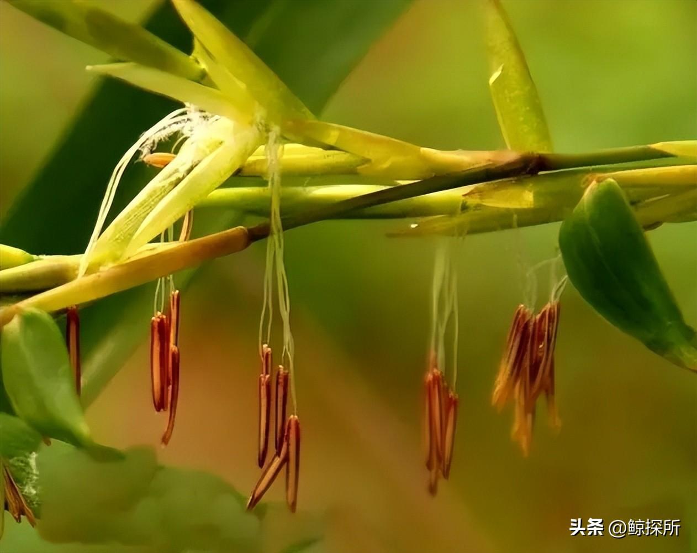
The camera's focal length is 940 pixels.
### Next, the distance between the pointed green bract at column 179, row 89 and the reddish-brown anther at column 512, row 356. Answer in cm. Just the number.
2.6

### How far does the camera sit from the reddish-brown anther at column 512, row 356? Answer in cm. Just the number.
5.9

